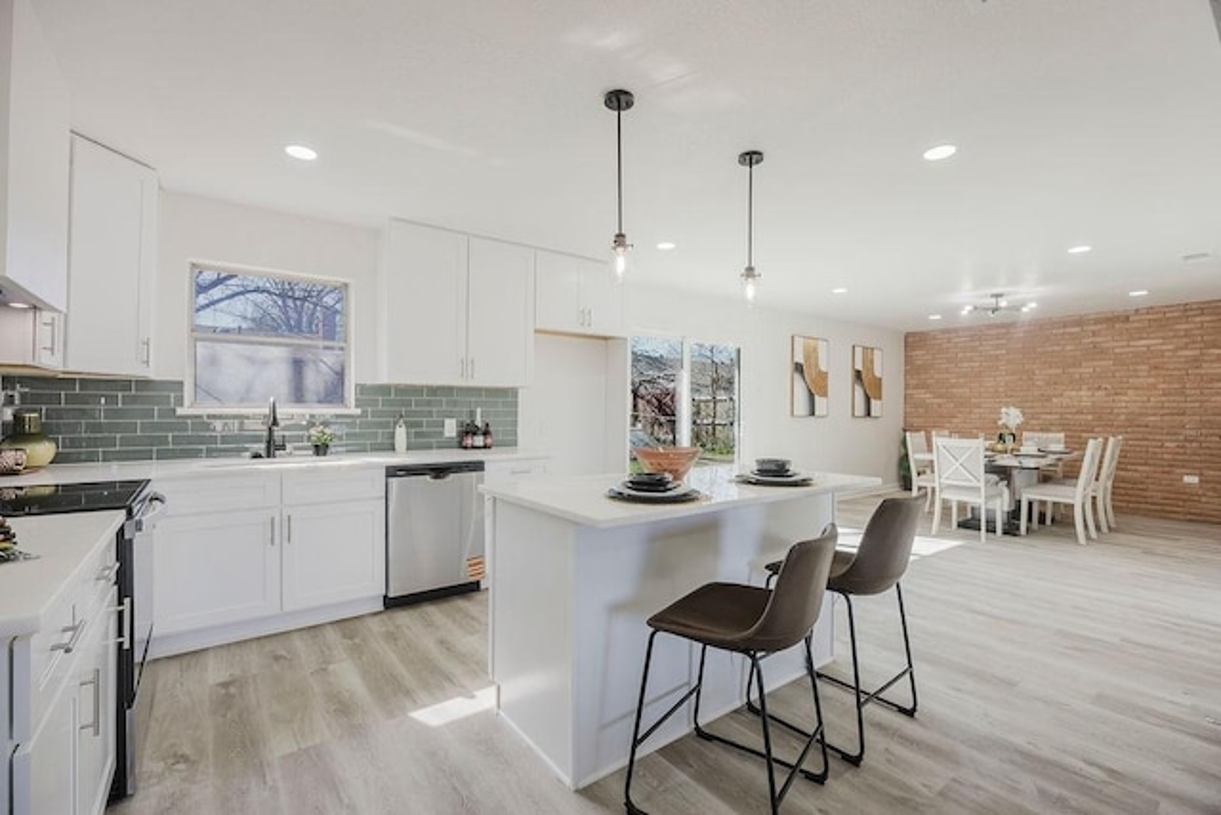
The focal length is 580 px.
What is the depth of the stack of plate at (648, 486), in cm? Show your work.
Opposite edges: (605, 492), (701, 492)
Real size: about 32.4 cm
Apparent size = 701 - 605 = 96 px
Depth = focal length * real size / apparent size = 580 * 32.4 / 96 = 195.8 cm
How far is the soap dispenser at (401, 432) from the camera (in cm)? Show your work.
Opposite edges: (400, 415), (400, 453)
Real size: about 25.8 cm
Apparent size = 453 - 415 = 38 px
Depth = focal length * real size / apparent size = 580 * 25.8 / 38 = 393.8 cm
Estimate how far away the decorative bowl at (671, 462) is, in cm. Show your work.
Opposite edges: (633, 452), (699, 454)
Real size: about 24.7 cm
Apparent size = sqrt((699 - 633)^2 + (454 - 452)^2) = 66 px
Depth = focal length * real size / apparent size = 580 * 24.7 / 66 = 217.1 cm
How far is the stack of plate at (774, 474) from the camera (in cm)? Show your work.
Opposite edges: (736, 476), (813, 480)
Real size: about 32.3 cm
Apparent size = sqrt((813 - 736)^2 + (480 - 476)^2) = 77 px
Depth = focal length * real size / apparent size = 580 * 32.3 / 77 = 243.3 cm
